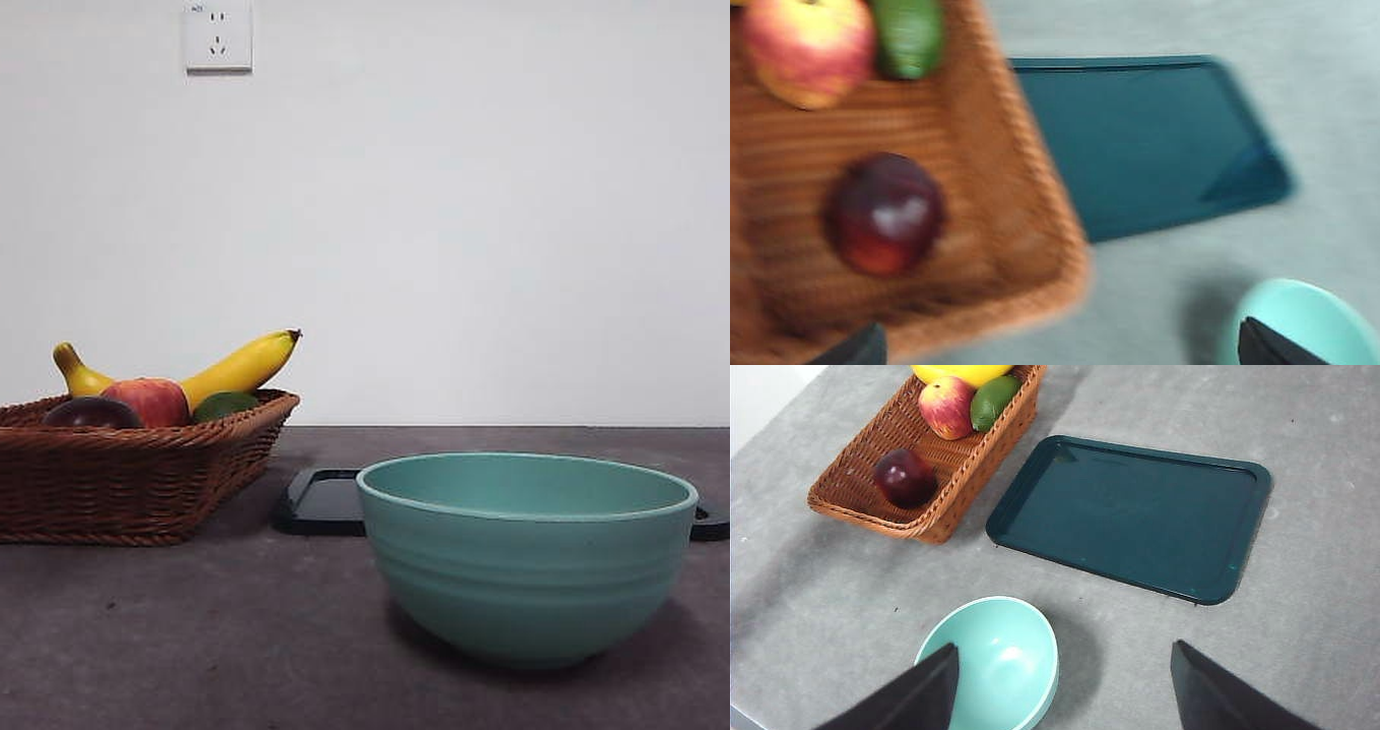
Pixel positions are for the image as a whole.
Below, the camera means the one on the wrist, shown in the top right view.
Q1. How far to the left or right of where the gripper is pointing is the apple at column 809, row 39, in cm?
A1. That's 13.8 centimeters to the left.

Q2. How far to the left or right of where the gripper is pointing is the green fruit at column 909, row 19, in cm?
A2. That's 9.9 centimeters to the left.

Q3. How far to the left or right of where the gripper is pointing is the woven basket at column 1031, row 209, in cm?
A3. That's 2.1 centimeters to the left.

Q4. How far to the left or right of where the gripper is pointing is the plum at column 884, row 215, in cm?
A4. That's 9.0 centimeters to the left.

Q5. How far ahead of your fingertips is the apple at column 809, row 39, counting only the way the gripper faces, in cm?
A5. Looks like 22.2 centimeters.

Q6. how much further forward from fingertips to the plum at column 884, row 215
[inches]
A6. I'd say 6.5 inches.

